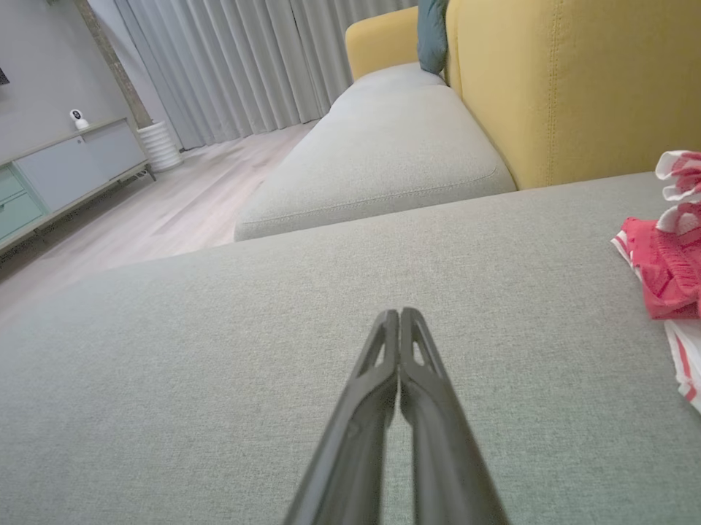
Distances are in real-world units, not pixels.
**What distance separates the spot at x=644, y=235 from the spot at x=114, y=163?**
324.9 centimetres

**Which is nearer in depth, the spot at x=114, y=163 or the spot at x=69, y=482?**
The spot at x=69, y=482

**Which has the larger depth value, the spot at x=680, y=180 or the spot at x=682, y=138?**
The spot at x=682, y=138

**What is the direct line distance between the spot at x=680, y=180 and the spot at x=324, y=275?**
29.2 centimetres

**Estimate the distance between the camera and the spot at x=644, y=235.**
23.9 centimetres

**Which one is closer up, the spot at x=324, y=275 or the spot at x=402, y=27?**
The spot at x=324, y=275

